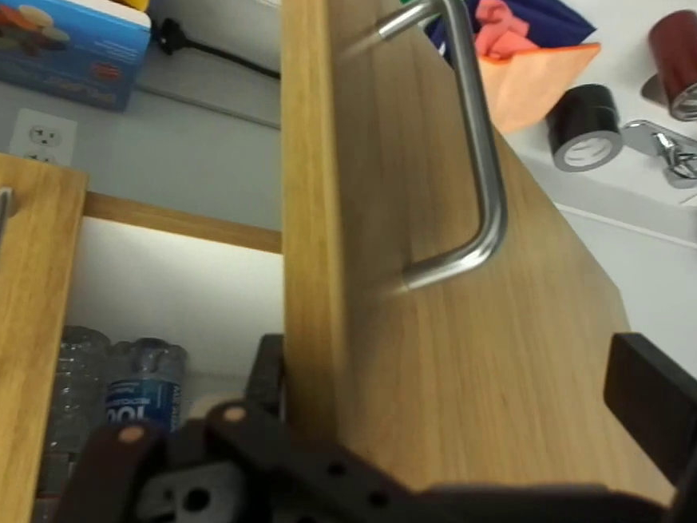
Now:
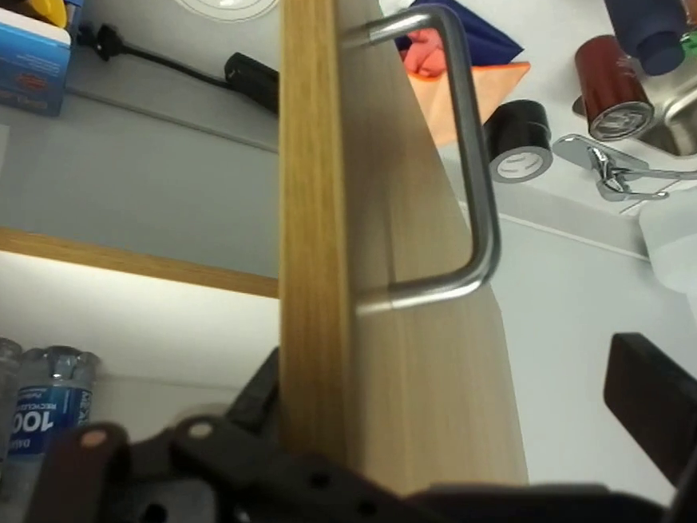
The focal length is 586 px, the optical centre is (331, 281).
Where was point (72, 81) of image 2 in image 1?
[140, 74]
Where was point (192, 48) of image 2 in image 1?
[254, 40]
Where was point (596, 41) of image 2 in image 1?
[672, 17]
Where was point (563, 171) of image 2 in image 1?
[630, 158]
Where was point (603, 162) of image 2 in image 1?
[670, 148]
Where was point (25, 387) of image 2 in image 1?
[116, 382]
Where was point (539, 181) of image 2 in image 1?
[604, 169]
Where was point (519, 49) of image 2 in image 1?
[591, 28]
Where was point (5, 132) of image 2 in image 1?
[73, 128]
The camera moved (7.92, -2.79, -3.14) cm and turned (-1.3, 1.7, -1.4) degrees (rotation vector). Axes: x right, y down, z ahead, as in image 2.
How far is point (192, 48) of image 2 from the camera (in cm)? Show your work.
In image 1: (254, 40)
Lens distortion: small
Without the rotation = (254, 40) rotated by (1.3, -1.7, 1.4) degrees = (242, 21)
Parallax in x = 242 - 192 = 50 px
Pixels from centre = 242 - 331 = -89 px
Depth = (focal length * move right - pixels from centre * move ahead) / parallax = (586 * 7.92 - (-89) * (-3.14)) / 50 = (4641.12 - 279.46) / 50 = 4361.66 / 50 = 87.2 cm
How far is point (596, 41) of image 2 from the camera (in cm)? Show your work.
In image 1: (672, 17)
Lens distortion: small
Without the rotation = (672, 17) rotated by (1.3, -1.7, 1.4) degrees = (659, 14)
Parallax in x = 659 - 596 = 63 px
Pixels from centre = 659 - 331 = 328 px
Depth = (focal length * move right - pixels from centre * move ahead) / parallax = (586 * 7.92 - 328 * (-3.14)) / 63 = (4641.12 - (-1029.92)) / 63 = 5671.04 / 63 = 90.0 cm
